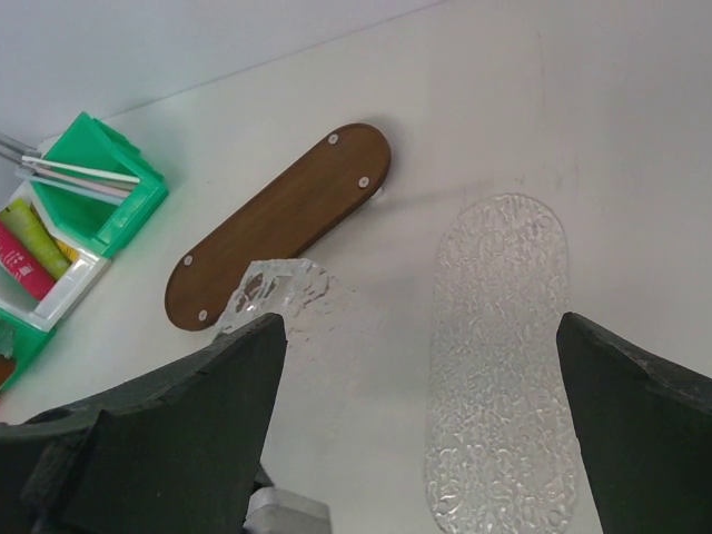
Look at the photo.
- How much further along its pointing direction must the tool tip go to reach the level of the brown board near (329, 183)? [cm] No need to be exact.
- 30 centimeters
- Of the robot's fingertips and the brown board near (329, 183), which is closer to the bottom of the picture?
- the robot's fingertips
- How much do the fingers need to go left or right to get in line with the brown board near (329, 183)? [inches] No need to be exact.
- left: 4 inches
